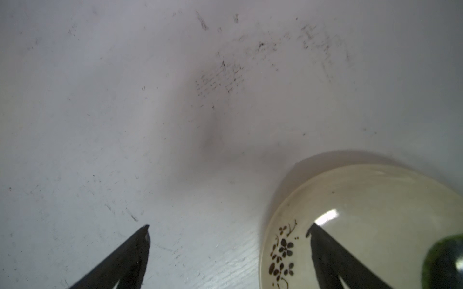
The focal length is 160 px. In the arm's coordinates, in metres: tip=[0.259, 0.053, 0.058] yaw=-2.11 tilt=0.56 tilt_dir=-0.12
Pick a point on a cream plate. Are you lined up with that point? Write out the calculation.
Cream plate: pixel (384, 210)
Going straight down, the gripper lands at: (242, 206)
Gap right in the picture: about 0.107 m
Gap up in the picture: about 0.003 m
Picture right, in the arm's axes = (cos(yaw), sin(yaw)) = (cos(-2.11), sin(-2.11)) = (-0.513, -0.858)
Picture up, in the arm's axes = (-sin(yaw), cos(yaw)) = (0.858, -0.513)
Move = gap right * picture right + gap up * picture up = 0.107 * (-0.513, -0.858) + 0.003 * (0.858, -0.513) = (-0.052, -0.093) m
New position = tip + move = (0.259, 0.053) + (-0.052, -0.093) = (0.207, -0.040) m
Length of the move = sqrt((-0.052)^2 + (-0.093)^2) = 0.107 m
Lined up (within 0.02 m)? 0.107 >= 0.02, so no
